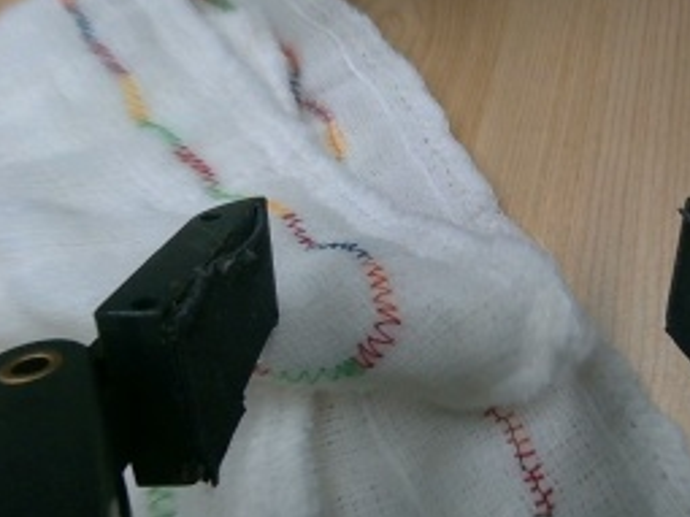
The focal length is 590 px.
Query: Measure the straight-line distance from pixel 336,420 to pixel 591,87. (Unit: cm) Just the number.
Result: 10.7
Query: Measure the straight-line distance from pixel 474,407 to pixel 307,20. (Unit: cm) Just the number.
Result: 11.9
Query: Measure the straight-line distance from pixel 607,372 to pixel 583,93. (Unit: cm) Just the number.
Result: 7.7
Query: Find the distance between pixel 307,20 and the camera. (Unit: cm) Just the number.
Result: 16.8
Query: Need depth of pixel 336,420 from the camera. (Unit: cm) Just the number.
Result: 11.9
